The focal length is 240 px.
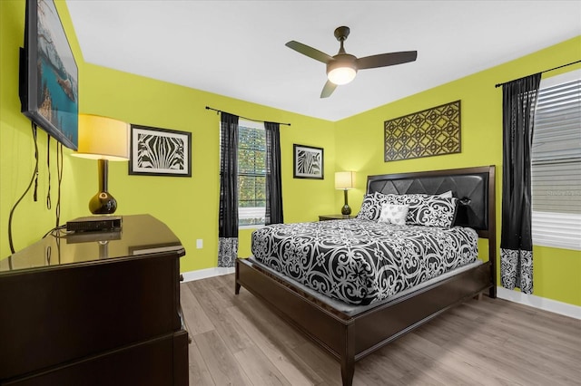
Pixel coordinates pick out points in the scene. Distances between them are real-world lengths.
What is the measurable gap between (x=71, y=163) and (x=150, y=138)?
39.1 inches

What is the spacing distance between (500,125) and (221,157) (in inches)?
139

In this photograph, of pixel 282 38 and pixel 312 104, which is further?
pixel 312 104

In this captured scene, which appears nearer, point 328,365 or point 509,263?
point 328,365

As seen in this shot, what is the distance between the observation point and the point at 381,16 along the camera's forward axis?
2070 mm

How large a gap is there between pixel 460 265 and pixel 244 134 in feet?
10.9

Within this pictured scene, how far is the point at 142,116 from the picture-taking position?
122 inches

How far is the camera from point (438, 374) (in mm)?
1614

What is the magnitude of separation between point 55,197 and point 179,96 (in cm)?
212

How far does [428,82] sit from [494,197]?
1.69 m

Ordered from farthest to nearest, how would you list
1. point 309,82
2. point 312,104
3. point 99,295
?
point 312,104
point 309,82
point 99,295

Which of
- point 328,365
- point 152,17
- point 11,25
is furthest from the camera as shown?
point 152,17

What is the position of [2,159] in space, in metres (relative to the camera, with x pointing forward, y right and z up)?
(0.95, -1.12, 0.13)

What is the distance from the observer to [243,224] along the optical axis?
3932mm

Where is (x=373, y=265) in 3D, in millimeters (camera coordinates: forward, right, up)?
(1608, 546, -480)

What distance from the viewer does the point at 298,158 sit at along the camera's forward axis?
14.6 feet

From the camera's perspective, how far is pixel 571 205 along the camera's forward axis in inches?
93.7

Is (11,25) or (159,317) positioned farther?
(11,25)

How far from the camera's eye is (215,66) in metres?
2.86

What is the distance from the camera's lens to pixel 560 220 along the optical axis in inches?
95.8

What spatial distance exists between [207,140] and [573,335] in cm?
433

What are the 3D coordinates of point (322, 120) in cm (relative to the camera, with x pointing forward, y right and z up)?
(485, 64, 143)

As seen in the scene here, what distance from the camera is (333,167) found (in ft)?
16.4
